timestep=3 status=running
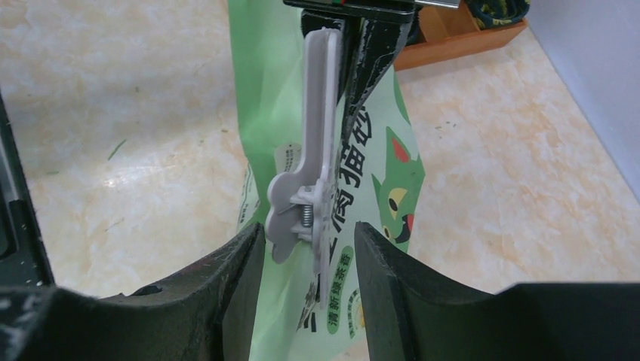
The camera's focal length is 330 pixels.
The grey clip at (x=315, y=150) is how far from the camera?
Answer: 5.7 inches.
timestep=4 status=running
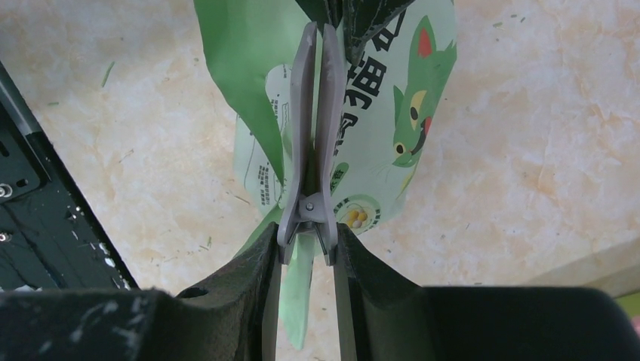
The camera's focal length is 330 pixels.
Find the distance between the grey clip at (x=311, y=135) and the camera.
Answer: 5.0 inches.
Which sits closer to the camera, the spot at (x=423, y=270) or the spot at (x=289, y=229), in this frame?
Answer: The spot at (x=289, y=229).
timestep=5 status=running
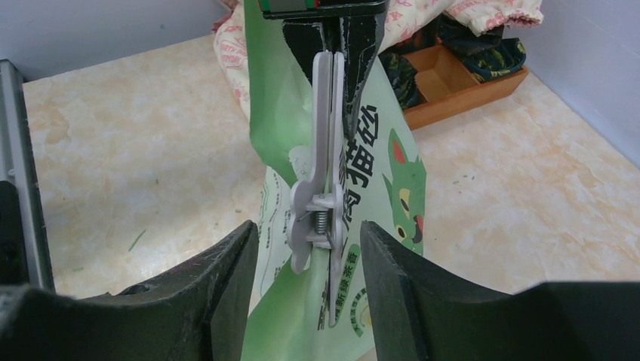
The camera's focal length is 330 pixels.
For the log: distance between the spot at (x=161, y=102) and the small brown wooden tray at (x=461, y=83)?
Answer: 16.4 inches.
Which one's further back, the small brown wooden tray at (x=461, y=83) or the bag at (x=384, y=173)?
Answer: The small brown wooden tray.
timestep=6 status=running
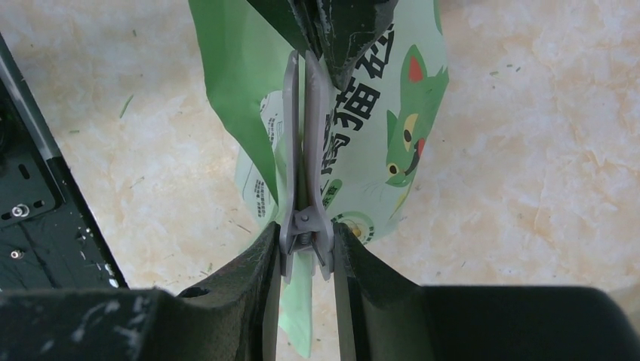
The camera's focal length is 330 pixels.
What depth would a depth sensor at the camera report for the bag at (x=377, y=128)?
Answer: 7.8 inches.
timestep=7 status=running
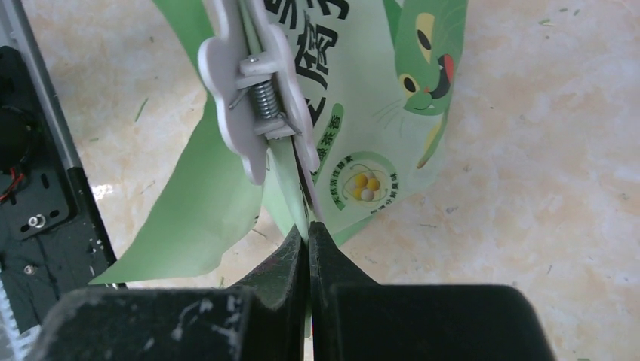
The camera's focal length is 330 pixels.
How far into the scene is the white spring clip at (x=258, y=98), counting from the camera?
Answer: 4.2 inches.
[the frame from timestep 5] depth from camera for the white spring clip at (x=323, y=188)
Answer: 6.6 inches.
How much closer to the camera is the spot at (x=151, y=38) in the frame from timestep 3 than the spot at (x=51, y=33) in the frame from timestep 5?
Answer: 3.1 inches.
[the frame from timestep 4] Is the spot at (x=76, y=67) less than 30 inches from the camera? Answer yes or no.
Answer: Yes.
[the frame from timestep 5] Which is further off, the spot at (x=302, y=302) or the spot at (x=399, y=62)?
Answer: The spot at (x=399, y=62).
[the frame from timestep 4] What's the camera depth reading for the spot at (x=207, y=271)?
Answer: 14.0 inches.
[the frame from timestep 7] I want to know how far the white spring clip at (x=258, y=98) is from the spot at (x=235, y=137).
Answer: 0.7 inches.
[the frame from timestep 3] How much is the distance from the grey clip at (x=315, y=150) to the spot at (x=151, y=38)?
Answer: 13.5 inches.
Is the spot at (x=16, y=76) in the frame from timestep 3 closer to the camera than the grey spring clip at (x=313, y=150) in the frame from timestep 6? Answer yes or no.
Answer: No.
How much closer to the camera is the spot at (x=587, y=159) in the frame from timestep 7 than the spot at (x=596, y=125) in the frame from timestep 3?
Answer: 9.2 inches.
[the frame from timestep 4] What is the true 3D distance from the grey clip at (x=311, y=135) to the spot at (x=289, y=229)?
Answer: 1.5 inches.
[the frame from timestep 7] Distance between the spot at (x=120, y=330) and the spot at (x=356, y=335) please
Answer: 0.9 inches.
